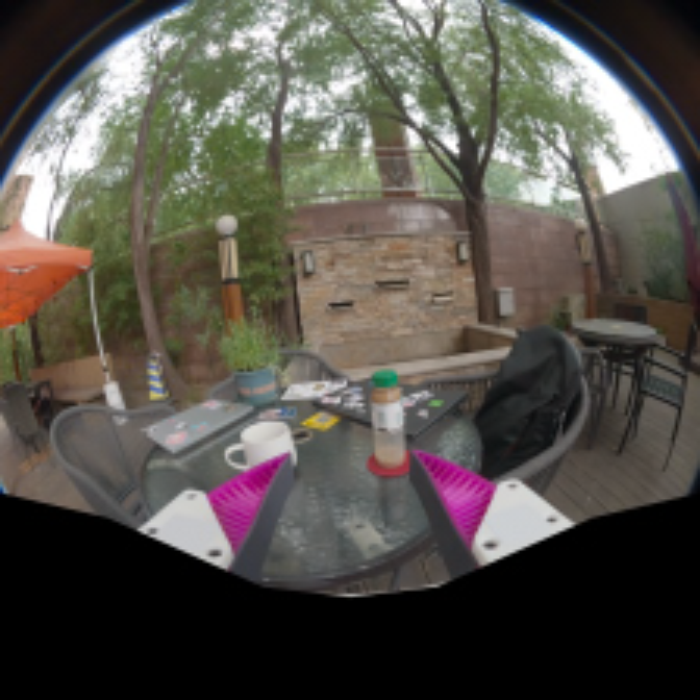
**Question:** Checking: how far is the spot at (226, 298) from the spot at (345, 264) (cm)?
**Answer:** 163.8 cm

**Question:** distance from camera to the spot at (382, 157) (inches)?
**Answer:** 132.7 in

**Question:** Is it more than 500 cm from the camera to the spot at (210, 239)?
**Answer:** Nope

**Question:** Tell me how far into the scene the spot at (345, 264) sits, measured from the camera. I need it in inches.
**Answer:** 139.1 in

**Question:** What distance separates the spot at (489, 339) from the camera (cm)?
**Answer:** 317.0 cm

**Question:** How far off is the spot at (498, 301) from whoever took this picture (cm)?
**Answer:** 382.2 cm

